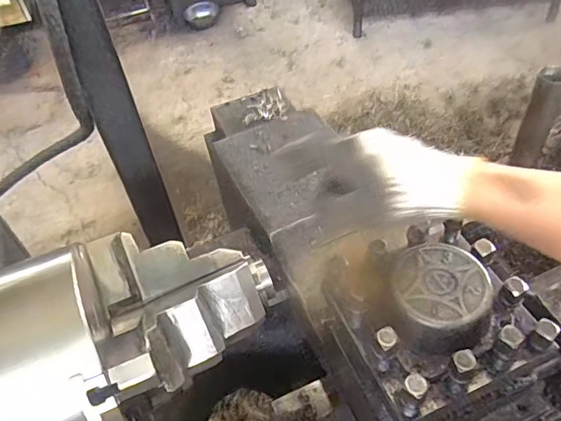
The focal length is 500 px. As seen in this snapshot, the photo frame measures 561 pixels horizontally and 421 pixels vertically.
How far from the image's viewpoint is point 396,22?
249.0 cm

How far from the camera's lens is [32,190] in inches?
79.99

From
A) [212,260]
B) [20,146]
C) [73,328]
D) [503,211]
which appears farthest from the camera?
[20,146]

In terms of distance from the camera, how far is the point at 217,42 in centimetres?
265.4

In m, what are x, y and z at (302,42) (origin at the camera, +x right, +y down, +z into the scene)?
(0.113, -0.874, 2.610)

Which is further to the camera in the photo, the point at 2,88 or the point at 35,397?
the point at 2,88

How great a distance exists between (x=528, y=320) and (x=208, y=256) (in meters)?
0.307

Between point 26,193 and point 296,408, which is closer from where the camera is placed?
point 296,408

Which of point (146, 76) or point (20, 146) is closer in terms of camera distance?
point (20, 146)

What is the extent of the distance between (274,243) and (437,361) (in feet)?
0.997

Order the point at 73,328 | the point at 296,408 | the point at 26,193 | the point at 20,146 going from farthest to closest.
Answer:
the point at 20,146, the point at 26,193, the point at 296,408, the point at 73,328

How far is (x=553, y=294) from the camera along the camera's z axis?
526mm

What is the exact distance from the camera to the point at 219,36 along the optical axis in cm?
264.7

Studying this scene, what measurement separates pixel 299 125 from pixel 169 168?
123.3cm

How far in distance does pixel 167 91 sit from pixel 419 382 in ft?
7.780

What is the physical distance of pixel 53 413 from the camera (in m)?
0.408

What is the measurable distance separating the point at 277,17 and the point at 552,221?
2646mm

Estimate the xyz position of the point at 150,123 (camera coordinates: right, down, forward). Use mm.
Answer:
(-592, -399, 2328)

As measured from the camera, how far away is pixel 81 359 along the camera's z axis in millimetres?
413

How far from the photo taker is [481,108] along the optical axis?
6.823ft

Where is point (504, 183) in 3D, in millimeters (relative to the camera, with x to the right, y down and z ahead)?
(164, -19, 361)

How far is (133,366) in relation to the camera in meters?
0.416

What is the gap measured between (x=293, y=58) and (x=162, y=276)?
2.199 meters
